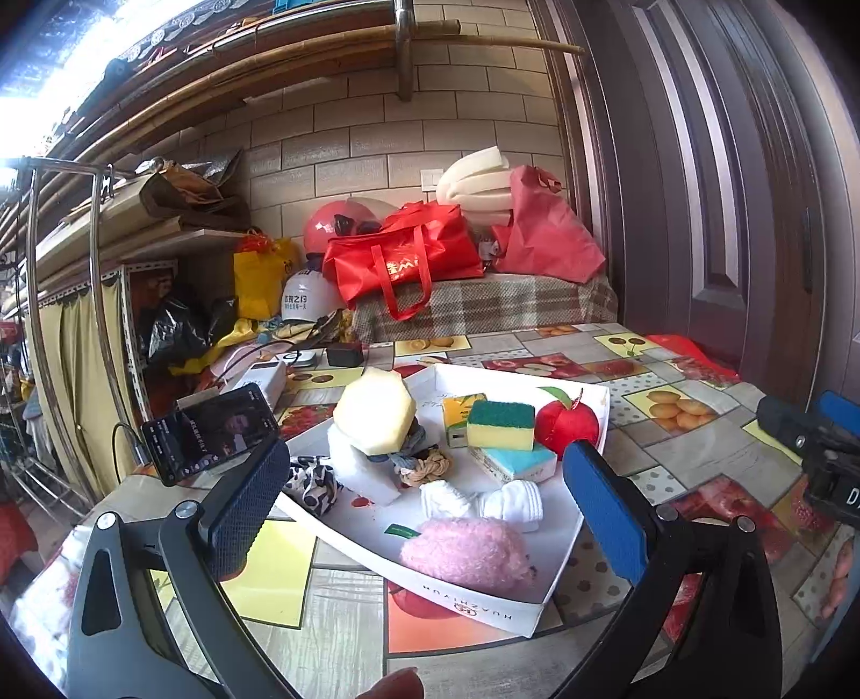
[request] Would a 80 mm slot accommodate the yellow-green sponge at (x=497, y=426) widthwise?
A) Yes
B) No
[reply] A) Yes
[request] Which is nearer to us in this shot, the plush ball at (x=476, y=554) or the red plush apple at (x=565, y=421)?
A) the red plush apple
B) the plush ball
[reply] B) the plush ball
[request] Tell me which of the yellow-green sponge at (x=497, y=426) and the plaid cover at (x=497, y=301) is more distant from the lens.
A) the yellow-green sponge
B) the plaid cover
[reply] B) the plaid cover
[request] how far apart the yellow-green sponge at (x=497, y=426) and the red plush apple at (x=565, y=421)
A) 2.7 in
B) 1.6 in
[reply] A) 2.7 in
